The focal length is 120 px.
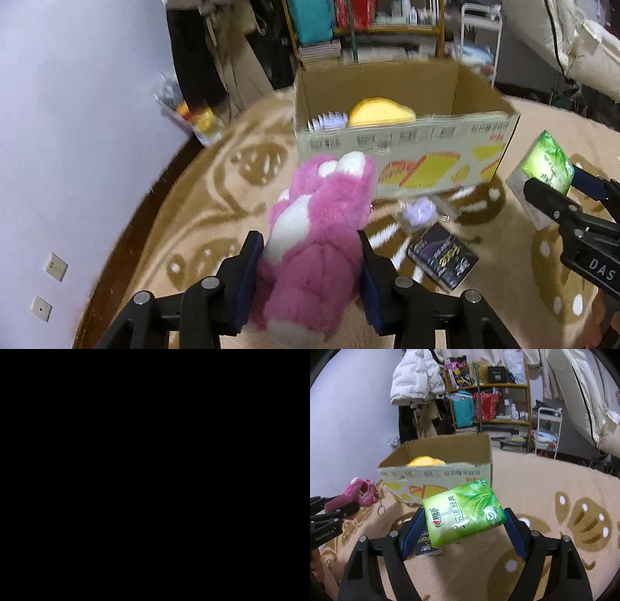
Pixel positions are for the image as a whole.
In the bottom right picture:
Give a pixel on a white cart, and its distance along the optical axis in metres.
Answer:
(548,426), 0.804 metres

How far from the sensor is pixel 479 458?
320mm

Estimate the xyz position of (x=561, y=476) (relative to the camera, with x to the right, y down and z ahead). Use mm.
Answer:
(295, -4, 278)

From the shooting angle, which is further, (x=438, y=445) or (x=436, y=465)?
(x=438, y=445)

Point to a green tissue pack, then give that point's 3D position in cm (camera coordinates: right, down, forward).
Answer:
[469,502], at (0.4, 2.3, 11.0)

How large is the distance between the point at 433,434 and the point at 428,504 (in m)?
1.06

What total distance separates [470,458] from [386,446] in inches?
42.61

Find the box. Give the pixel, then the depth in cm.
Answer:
(434, 475), 19.5 cm

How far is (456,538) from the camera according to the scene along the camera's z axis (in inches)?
3.67

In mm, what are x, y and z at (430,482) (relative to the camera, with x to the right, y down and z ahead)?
(-60, 8, 207)

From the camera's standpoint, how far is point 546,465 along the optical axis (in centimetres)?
33.6

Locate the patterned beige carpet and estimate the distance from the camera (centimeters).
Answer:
(552, 484), 25.9 centimeters

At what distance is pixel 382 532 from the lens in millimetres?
212

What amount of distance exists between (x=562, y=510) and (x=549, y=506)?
0.113 ft

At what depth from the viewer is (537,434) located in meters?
0.73

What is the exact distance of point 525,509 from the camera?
0.22 m

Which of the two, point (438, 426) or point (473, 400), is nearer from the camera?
point (473, 400)

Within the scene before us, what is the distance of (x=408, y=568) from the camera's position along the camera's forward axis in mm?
152

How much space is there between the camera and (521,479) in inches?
11.72

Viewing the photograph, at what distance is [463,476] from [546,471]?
282 mm

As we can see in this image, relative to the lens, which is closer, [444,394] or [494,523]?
[494,523]

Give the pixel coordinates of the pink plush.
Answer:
[362, 492]
